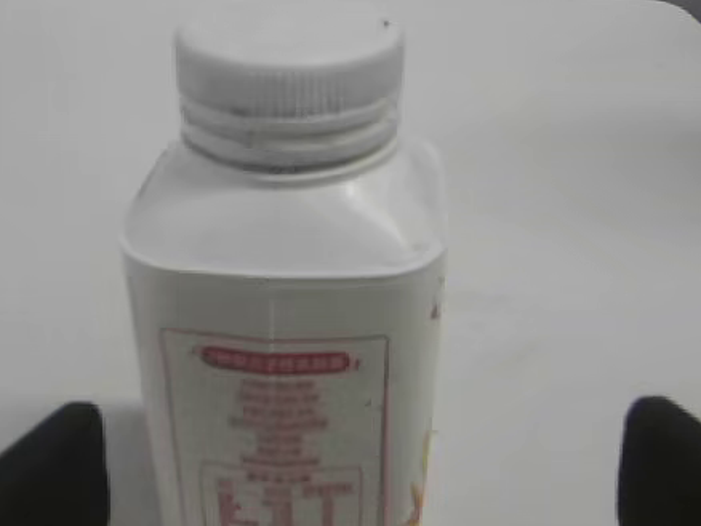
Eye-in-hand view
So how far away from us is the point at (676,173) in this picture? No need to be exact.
I'd say 42cm.

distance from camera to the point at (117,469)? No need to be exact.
Close to 24cm.

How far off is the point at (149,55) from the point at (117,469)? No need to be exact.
I get 32cm.

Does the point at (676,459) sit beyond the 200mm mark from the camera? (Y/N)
N

